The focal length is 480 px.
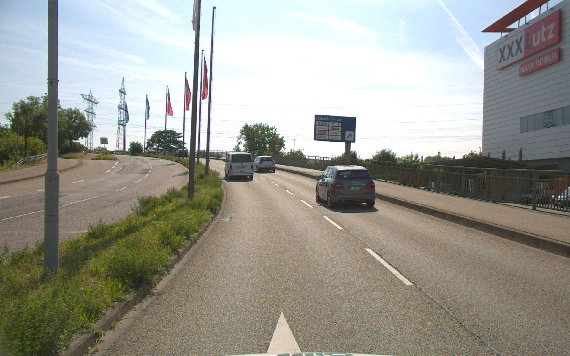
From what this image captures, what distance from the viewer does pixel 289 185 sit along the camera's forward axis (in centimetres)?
3035

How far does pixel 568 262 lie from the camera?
321 inches

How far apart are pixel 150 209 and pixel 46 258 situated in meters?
6.69

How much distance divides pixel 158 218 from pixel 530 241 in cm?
860

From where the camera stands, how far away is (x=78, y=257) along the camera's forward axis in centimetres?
661

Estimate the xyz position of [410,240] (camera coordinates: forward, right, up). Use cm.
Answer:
(1059, 267, -138)

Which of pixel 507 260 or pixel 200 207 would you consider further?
pixel 200 207

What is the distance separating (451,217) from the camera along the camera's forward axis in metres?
14.2

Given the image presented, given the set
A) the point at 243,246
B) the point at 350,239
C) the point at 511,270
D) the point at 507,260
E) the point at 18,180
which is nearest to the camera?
the point at 511,270

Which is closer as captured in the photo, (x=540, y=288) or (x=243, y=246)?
(x=540, y=288)

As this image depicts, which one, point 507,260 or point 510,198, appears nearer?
point 507,260

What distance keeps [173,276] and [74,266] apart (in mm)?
1431

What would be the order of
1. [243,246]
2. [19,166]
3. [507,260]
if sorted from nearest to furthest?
1. [507,260]
2. [243,246]
3. [19,166]

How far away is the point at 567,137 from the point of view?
66.4 m

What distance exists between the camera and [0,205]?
17.2 m

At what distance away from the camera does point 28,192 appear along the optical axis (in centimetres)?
2293

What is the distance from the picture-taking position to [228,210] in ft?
56.6

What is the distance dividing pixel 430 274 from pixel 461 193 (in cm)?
1408

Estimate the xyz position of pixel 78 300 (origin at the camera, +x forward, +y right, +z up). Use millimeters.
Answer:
(3843, -1693, -955)

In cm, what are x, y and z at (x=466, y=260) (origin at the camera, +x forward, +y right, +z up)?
(826, 305, -141)

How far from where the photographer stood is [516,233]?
35.0 feet

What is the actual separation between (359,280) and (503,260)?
9.87 ft

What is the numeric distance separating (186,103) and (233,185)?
115 ft
